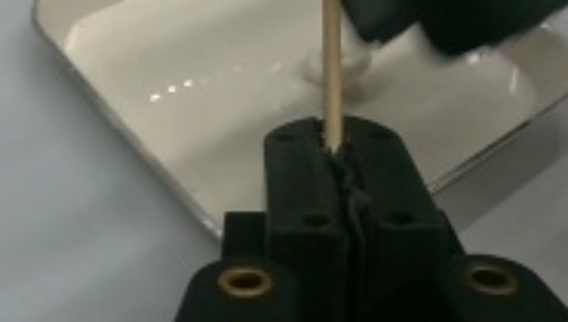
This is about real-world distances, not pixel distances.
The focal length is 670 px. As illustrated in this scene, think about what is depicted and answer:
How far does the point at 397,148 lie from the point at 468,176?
124mm

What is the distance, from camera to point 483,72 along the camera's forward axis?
0.814 feet

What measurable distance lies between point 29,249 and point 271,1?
0.138m

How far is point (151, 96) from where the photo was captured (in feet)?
0.734

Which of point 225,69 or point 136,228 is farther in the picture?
point 225,69

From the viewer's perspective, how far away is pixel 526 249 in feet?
0.653

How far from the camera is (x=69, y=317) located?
0.559ft

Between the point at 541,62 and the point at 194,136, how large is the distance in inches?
4.99

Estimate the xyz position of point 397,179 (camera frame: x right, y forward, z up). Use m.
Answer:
(0.015, 0.089, -0.002)

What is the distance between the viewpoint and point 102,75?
22.8cm

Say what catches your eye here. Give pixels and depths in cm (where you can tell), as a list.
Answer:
- white tray (121, 16): 25.0 cm
- wooden skewer (330, 16)

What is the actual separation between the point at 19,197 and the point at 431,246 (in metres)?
0.150

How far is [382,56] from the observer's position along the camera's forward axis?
248 millimetres

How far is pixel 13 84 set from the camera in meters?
0.225

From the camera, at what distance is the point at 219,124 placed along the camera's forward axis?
0.218 m

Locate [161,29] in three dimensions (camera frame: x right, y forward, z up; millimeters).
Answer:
(-46, 248, 50)

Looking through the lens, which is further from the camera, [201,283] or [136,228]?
[136,228]
